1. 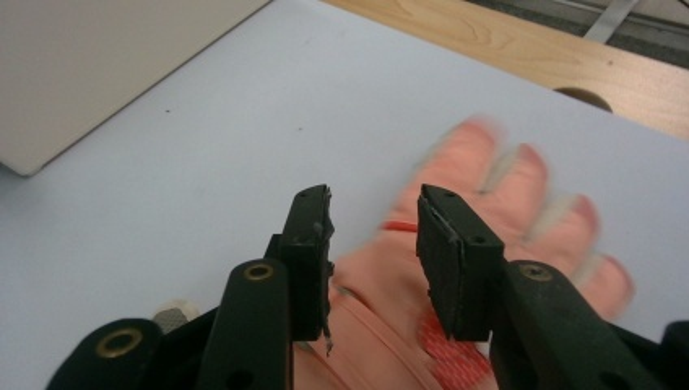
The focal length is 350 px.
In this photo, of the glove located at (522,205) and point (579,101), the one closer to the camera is the glove located at (522,205).
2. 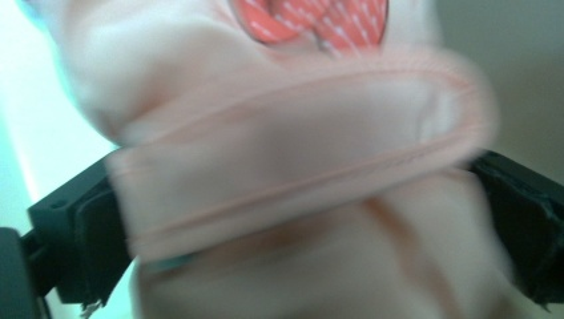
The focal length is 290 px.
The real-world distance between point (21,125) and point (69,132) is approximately 2.5 centimetres.
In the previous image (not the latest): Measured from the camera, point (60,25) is 23.1 centimetres away.
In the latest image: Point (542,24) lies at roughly 14.5 centimetres from the camera.
